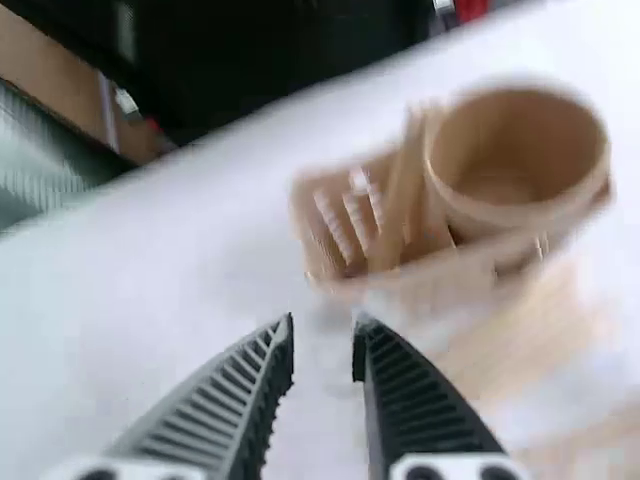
true distance the leaning sticks at x=402, y=190 to the paper cups at x=515, y=151: 6.7 cm.
the leaning sticks at x=402, y=190 vs point x=148, y=106 nearer: The leaning sticks at x=402, y=190.
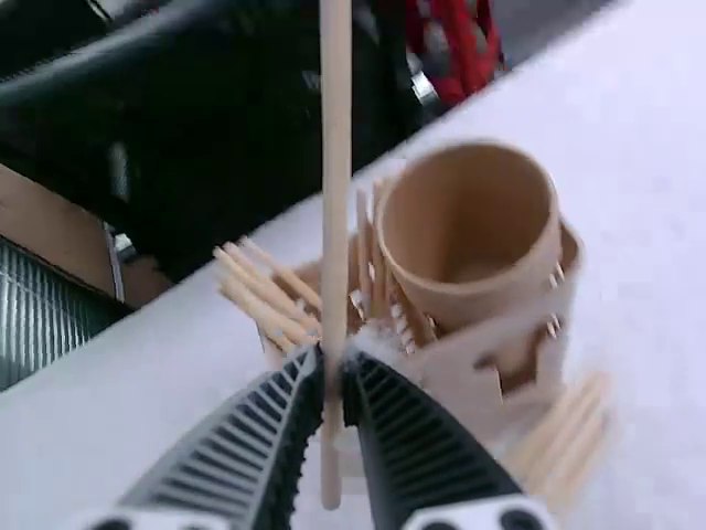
true distance point x=280, y=168 to point x=687, y=301: 45.2 cm.
point x=280, y=168 vs point x=33, y=491 nearer: Point x=33, y=491.
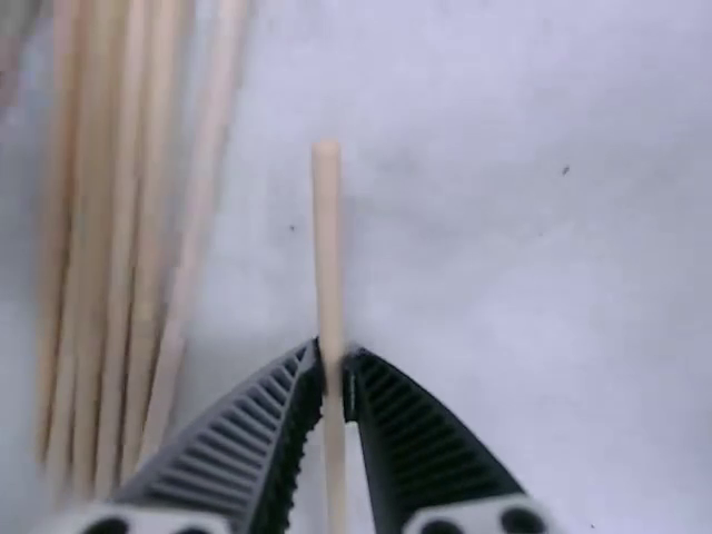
true distance the single chopstick at x=325, y=245 to the bundled chopsticks at x=99, y=267: 5.6 cm.
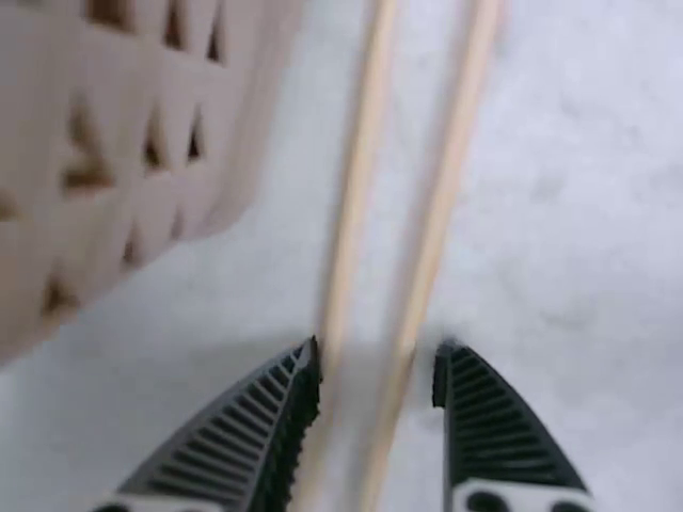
true distance point x=50, y=384 to point x=456, y=386: 10.5 cm.
